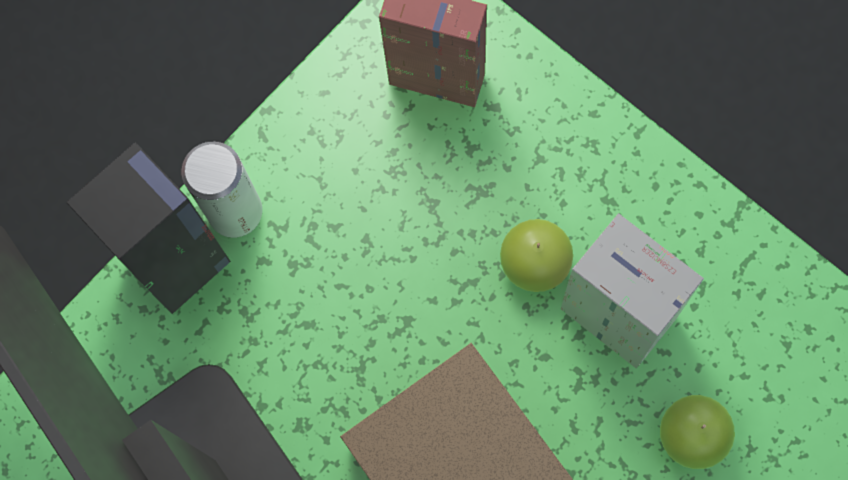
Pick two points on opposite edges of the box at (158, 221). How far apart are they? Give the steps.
Physical size ≈ 7.4 cm
Edge pixels: (118, 259), (186, 196)
Size in pixels = √((186 - 118)² + (259 - 196)²) = 93 px
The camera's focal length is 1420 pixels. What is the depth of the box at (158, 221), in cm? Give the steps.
Depth = focal length · physical size / size in pixels = 1420 · 7.4 / 93 = 113.0 cm
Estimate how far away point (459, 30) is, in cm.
122.4
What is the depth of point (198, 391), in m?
1.304
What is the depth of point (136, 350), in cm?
132.6
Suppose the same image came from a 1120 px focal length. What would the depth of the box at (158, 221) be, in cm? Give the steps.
Depth = focal length · physical size / size in pixels = 1120 · 7.4 / 93 = 89.1 cm
